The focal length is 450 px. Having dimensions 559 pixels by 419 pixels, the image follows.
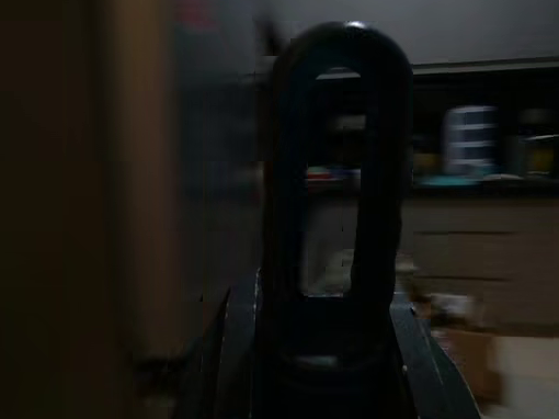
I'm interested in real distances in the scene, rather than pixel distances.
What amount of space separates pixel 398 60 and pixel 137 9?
1.278 feet

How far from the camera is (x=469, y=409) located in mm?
67

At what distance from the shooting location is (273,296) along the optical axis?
0.243 ft

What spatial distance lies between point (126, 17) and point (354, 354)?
40.7cm

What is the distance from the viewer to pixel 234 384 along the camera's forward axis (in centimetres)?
6.7

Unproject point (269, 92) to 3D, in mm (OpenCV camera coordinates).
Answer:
(-2, -17, 67)

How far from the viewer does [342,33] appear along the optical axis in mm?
67

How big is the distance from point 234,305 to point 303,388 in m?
0.02

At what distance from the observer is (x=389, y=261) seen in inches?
3.00

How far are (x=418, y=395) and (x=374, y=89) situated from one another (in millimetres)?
47

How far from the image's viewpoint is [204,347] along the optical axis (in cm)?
7.4

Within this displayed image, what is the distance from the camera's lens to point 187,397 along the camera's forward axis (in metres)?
0.07

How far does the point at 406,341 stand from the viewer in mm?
74

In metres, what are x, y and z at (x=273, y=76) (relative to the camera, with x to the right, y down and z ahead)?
(-0.001, -0.020, 0.067)

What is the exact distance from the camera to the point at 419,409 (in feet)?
0.21

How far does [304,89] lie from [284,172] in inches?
0.51

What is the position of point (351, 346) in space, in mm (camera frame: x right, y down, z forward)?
(12, 23, 76)
